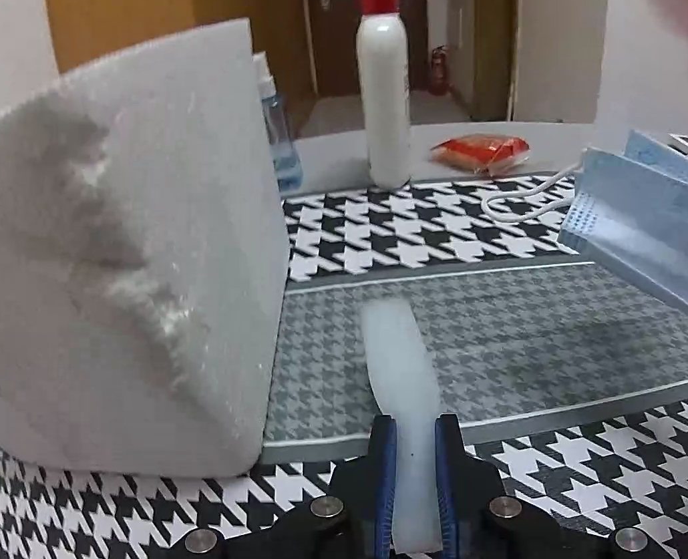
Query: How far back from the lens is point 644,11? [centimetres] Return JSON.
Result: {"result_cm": 83.2}
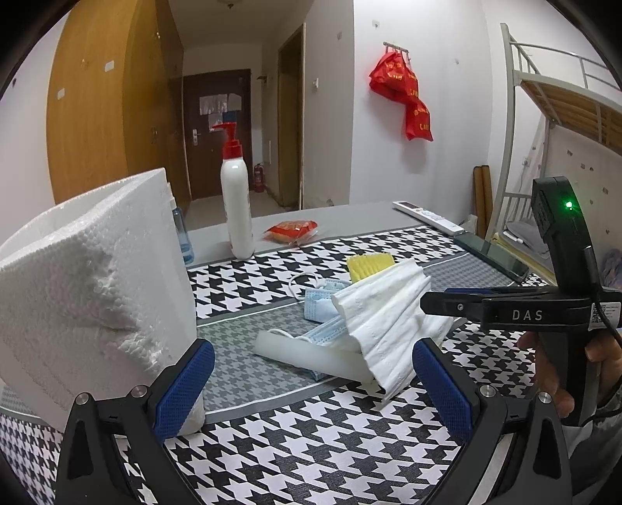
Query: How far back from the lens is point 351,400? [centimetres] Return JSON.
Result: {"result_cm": 16.8}
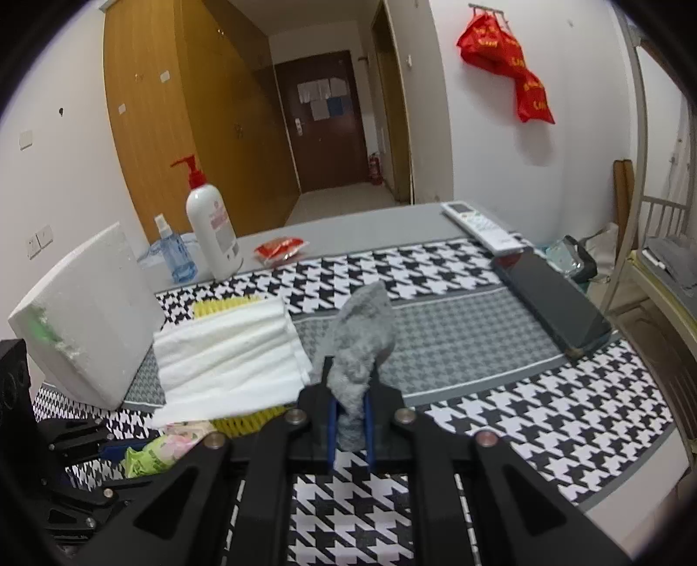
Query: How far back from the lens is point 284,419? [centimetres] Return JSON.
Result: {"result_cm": 7.5}
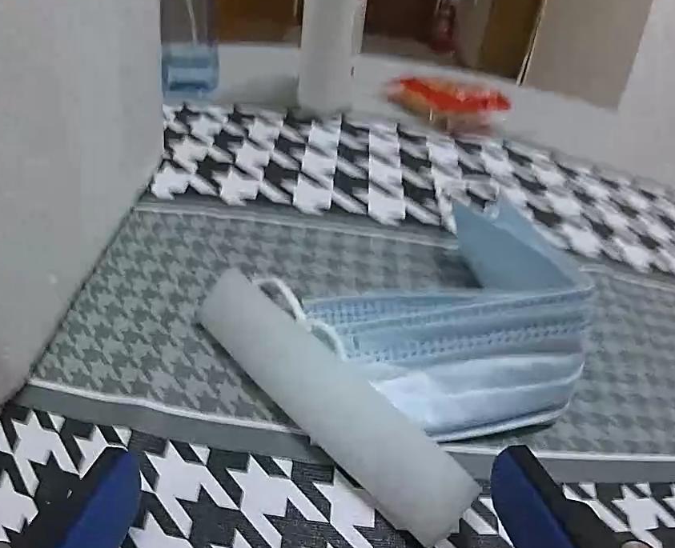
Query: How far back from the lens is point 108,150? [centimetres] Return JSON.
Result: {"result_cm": 17.9}
